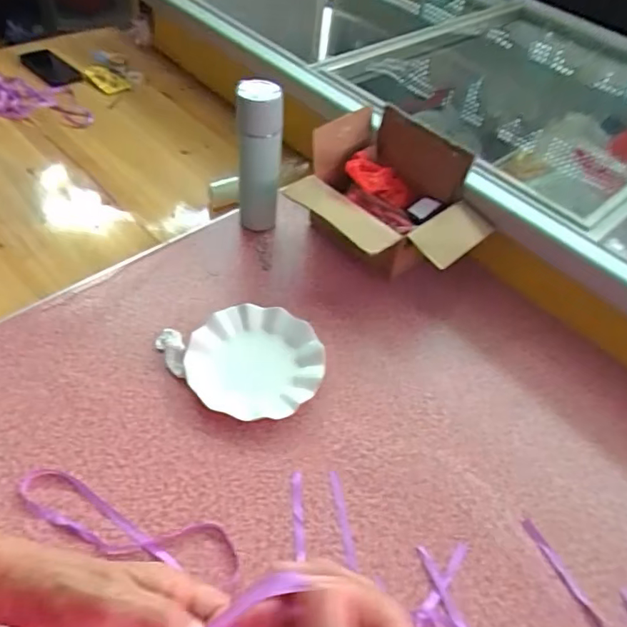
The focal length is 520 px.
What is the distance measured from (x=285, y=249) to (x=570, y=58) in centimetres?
142.4

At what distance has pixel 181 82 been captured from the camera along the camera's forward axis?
4.195ft

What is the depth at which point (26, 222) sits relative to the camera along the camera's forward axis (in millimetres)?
928

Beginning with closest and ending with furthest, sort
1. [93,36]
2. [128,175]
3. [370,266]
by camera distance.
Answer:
1. [370,266]
2. [128,175]
3. [93,36]

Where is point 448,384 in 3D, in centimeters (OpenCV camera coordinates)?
(19.1, 10.0, 73.8)

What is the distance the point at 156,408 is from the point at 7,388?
0.193 metres

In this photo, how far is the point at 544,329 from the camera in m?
0.797

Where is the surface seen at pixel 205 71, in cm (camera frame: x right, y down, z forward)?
(-26.8, -59.9, 129.7)

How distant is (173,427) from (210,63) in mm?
957

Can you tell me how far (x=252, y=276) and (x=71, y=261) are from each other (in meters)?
0.307

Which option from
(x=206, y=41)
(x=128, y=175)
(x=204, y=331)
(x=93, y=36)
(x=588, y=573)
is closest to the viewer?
(x=588, y=573)

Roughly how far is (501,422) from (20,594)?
58.0 cm

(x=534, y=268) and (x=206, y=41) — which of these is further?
(x=206, y=41)

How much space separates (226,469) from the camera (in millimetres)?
634

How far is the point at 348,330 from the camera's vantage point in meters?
0.788

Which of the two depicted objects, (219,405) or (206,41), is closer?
(219,405)

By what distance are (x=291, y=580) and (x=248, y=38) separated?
115.1 cm

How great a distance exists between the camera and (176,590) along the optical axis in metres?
0.326

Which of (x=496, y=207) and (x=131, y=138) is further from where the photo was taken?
(x=131, y=138)

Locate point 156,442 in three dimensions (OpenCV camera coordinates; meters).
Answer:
(-0.194, 0.160, 0.649)

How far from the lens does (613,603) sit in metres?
0.576

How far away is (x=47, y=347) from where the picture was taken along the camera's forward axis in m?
0.724

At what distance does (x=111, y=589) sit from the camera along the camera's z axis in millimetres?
307
